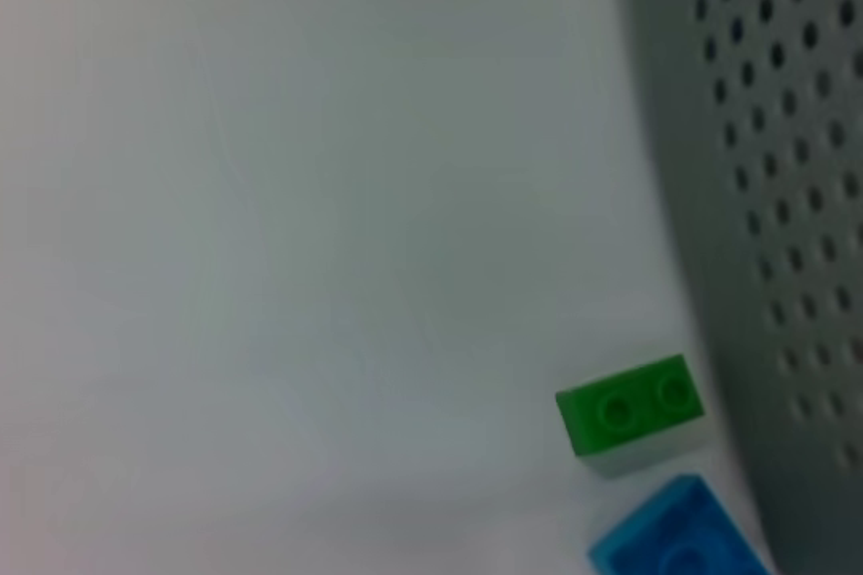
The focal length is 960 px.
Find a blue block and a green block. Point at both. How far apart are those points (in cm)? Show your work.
Blue block: at (676, 563), depth ~ 22.9 cm
Green block: at (636, 403), depth ~ 23.3 cm
Difference across the image ~ 3.7 cm
Depth difference = 23.3 - 22.9 = 0.4 cm
Straight-line distance = sqrt(difference across the image**2 + depth difference**2) = sqrt(3.7**2 + 0.4**2) = 3.7 cm
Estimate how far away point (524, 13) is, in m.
0.261
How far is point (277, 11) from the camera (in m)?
0.245
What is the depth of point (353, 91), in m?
0.245
